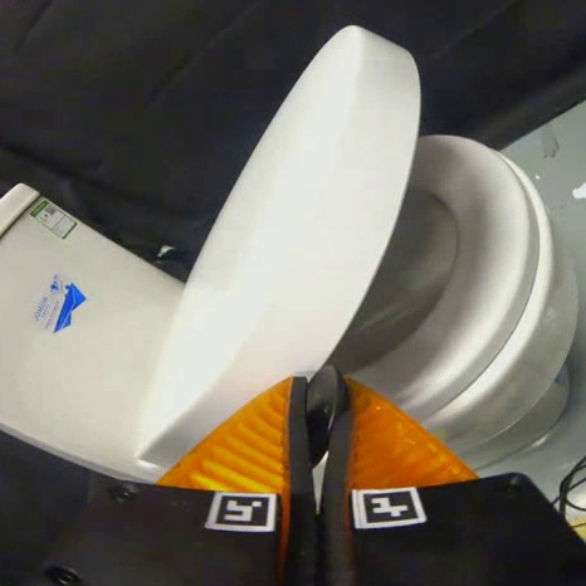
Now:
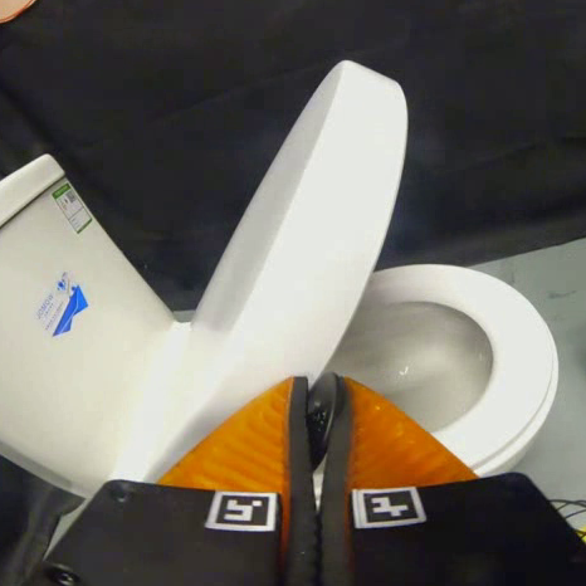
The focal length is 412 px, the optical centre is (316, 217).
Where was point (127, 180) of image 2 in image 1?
[148, 179]
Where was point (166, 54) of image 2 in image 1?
[118, 57]
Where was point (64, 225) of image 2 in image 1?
[49, 236]
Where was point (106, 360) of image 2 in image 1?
[117, 343]
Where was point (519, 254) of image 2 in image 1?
[557, 117]
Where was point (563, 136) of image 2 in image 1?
out of view
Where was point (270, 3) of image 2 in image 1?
out of view
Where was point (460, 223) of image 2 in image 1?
[483, 111]
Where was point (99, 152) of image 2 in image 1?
[108, 165]
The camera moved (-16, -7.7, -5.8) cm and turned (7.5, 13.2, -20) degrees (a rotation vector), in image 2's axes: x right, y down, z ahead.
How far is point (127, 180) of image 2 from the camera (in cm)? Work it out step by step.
In image 1: (148, 179)
Lens distortion: too large to triangulate
Depth by eye: about 111.1 cm
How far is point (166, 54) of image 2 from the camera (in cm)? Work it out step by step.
In image 1: (118, 57)
Lens distortion: too large to triangulate
Depth by eye: about 89.6 cm
